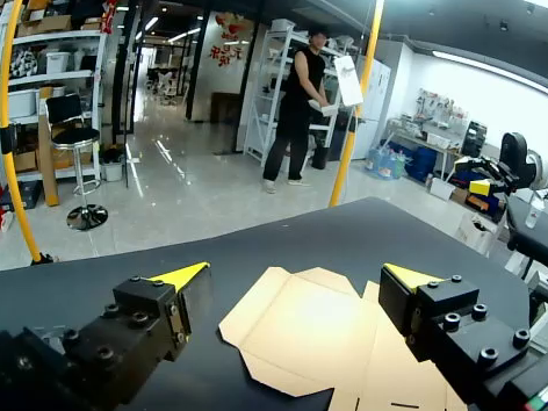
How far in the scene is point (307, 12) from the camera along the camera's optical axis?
3042mm

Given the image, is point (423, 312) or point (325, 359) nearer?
point (423, 312)

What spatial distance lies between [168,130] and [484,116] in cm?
560.9

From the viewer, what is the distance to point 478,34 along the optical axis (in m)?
2.279

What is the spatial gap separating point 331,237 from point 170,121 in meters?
3.872

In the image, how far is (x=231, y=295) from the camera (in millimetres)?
374

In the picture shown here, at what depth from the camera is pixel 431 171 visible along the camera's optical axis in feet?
12.303

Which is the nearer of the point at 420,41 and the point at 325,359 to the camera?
the point at 325,359

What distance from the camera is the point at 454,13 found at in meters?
2.176

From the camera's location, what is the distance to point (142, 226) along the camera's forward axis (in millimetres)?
1643

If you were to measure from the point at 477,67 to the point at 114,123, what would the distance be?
5.828 meters

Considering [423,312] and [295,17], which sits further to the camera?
[295,17]

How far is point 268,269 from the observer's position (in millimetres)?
439

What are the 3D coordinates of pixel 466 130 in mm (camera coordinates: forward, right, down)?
(3360, 3543, -1308)

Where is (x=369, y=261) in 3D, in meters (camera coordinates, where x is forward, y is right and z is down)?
(0.501, 0.207, 0.128)

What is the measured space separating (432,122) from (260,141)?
3406 millimetres

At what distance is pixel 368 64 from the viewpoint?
3.028 feet
